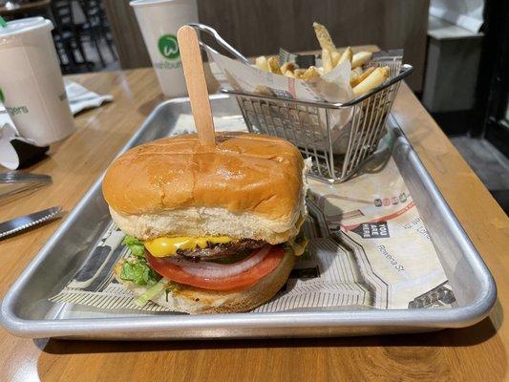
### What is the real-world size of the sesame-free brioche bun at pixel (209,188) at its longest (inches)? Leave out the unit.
4.4

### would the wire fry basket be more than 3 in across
Yep

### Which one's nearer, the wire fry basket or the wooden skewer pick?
wooden skewer pick

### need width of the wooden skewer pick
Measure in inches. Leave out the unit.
0.4

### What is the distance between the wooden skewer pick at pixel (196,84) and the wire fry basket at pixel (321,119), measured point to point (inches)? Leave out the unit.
4.7

